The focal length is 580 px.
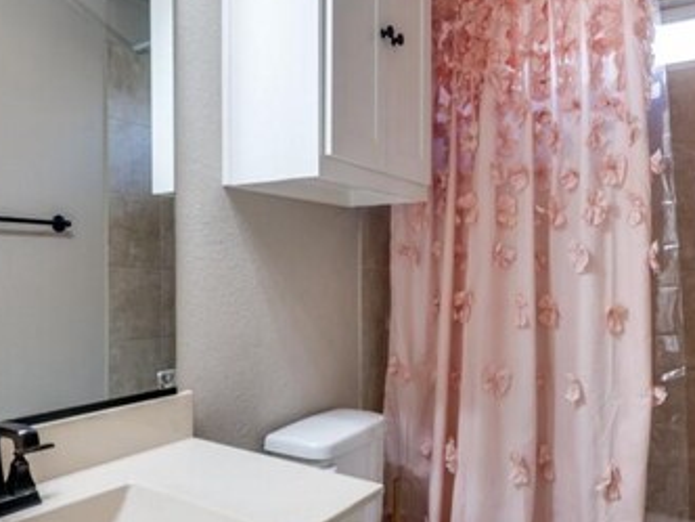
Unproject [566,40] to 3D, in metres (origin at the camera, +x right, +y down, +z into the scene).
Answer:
(0.60, -0.59, 1.64)

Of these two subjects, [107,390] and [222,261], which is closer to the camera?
[107,390]

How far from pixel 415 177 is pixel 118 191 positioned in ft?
2.64

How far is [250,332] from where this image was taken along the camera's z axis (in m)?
1.46

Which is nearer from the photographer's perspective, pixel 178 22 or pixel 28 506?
pixel 28 506

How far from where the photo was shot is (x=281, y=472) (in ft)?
3.38

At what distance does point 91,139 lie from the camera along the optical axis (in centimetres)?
118

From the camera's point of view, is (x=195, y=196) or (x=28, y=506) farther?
(x=195, y=196)

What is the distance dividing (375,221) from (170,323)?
0.92m

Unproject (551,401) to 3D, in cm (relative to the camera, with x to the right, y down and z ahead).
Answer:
(59, 41, 165)

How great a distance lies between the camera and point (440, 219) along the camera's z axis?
1823mm

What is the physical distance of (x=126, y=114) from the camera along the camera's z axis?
1.23m

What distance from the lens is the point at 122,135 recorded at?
4.02ft

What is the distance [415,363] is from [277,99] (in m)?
0.94

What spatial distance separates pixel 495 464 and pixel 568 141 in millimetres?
939

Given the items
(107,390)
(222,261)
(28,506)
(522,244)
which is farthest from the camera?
(522,244)

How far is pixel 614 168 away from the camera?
5.05ft

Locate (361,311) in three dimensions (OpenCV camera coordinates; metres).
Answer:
(0.04, 0.18, 1.93)

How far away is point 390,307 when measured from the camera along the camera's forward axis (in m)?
1.96

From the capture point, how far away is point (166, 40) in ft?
4.26

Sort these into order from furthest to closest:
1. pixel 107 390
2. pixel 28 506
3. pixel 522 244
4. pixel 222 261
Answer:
pixel 522 244, pixel 222 261, pixel 107 390, pixel 28 506

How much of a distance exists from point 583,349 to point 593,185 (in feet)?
1.43

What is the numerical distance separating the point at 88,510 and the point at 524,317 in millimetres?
1198
